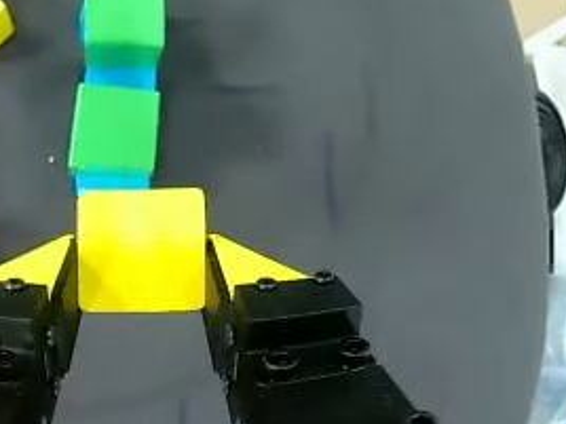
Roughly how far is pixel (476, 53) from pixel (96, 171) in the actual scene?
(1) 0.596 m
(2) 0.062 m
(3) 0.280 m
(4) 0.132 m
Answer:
3
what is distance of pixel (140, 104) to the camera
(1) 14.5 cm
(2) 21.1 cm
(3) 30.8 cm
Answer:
1
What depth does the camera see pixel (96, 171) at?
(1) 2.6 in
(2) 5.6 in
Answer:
2
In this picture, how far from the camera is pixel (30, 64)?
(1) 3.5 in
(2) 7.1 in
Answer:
2
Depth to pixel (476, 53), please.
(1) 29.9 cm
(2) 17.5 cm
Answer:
1
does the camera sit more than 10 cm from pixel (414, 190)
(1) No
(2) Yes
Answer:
2
